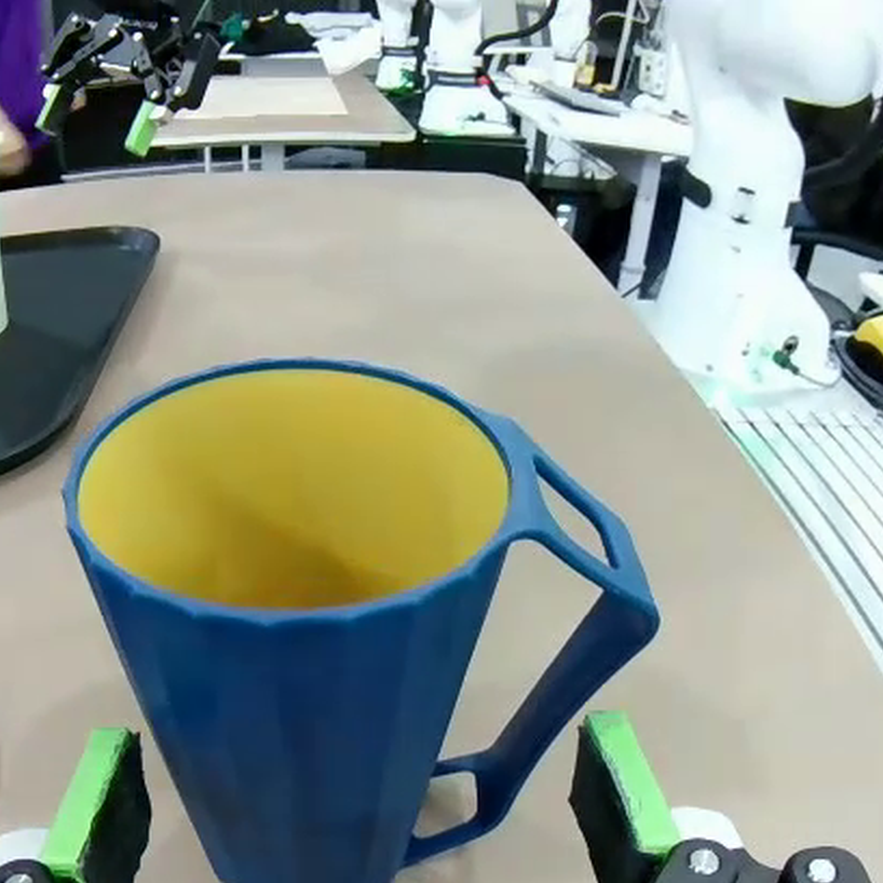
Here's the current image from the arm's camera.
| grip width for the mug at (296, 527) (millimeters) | 93 |
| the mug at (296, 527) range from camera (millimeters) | 180 |
